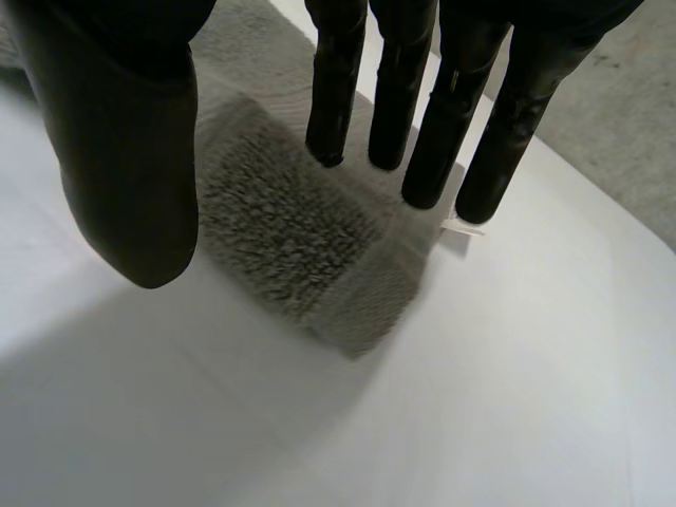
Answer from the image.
Question: From this vantage point, how far off is the spot at pixel <661, 180>, in mm?
Answer: 499 mm.

Question: What depth would a depth sensor at the camera report for the spot at pixel <630, 127>, in mm?
Answer: 492 mm.

Question: Length of the straight line joining the spot at pixel <625, 167> and the spot at pixel <630, 127>, in mm?
Answer: 49 mm.

Question: Is it more than 200 mm from the camera to the spot at pixel <625, 167>?
Answer: Yes.

Question: If I'm looking through this camera, how far away is the spot at pixel <609, 83>, in mm?
Answer: 483 mm.

